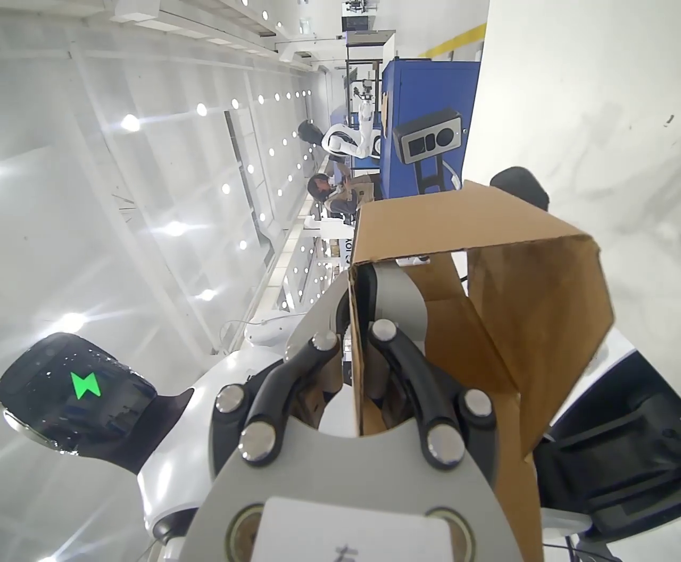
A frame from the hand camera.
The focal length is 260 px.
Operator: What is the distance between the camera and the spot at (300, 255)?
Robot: approximately 21.0 feet
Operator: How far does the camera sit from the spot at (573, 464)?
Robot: approximately 2.0 feet
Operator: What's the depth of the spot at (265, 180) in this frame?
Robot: approximately 19.6 feet
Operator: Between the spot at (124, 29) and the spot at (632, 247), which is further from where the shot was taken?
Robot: the spot at (124, 29)
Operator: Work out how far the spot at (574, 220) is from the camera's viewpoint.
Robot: approximately 1.1 feet
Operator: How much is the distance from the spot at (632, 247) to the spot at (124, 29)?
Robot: approximately 18.1 feet
